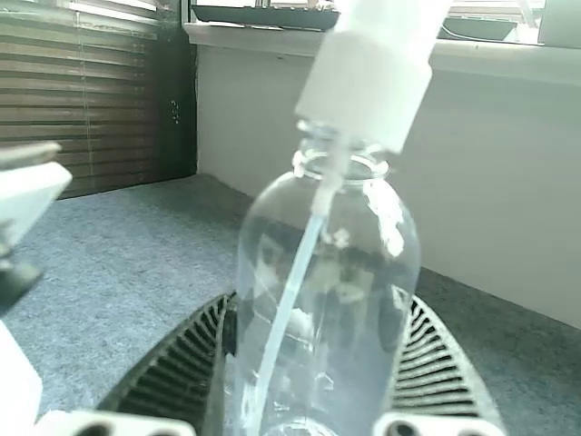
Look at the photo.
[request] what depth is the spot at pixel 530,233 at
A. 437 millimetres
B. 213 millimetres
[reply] A
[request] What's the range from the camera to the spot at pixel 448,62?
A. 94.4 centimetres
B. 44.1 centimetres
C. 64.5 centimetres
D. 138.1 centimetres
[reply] B
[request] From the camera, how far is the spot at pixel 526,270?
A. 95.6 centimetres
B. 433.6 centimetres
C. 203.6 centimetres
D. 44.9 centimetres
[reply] D
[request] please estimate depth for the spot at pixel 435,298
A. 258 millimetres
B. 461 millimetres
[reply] B
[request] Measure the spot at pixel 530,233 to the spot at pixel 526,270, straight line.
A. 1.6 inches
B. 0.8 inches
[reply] A
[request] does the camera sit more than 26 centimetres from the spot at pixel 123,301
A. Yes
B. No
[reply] A
